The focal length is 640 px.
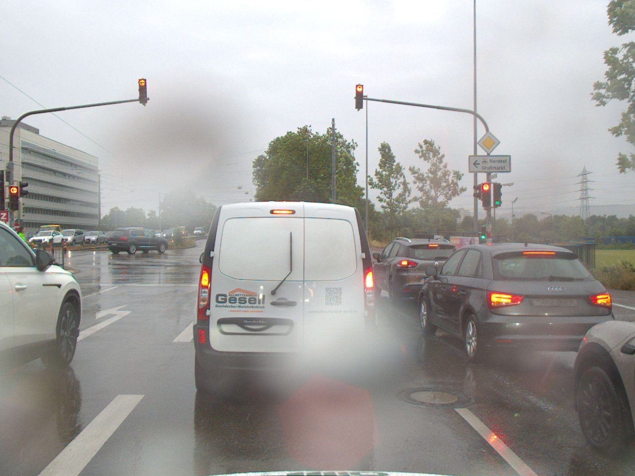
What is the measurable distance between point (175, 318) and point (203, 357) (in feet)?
1.35

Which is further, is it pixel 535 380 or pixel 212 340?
pixel 535 380

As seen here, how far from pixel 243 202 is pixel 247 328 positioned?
1087 millimetres

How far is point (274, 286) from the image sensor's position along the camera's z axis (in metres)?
5.76

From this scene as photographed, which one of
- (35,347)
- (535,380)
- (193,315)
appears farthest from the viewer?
(535,380)

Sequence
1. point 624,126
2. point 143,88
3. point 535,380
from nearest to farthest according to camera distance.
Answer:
point 535,380 < point 624,126 < point 143,88

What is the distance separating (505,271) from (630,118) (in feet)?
43.2

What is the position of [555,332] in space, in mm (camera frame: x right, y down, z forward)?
(2701, 1022, 7331)

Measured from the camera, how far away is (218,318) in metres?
5.72

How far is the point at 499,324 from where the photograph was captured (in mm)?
7341

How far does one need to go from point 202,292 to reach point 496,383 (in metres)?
3.58

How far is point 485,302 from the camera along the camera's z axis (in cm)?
743

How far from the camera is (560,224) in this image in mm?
22749

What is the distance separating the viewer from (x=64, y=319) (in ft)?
22.9

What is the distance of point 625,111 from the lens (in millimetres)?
18207

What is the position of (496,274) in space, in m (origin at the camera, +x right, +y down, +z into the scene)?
(2.10, 0.41, 7.57)

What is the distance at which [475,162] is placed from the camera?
76.3ft

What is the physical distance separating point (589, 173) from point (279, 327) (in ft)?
64.3

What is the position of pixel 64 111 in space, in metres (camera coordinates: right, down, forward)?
(-8.98, -4.29, 22.56)

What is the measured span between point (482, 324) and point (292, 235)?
3033mm

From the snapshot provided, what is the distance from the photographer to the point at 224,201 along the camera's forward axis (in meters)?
5.74

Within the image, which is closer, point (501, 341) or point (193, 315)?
point (193, 315)
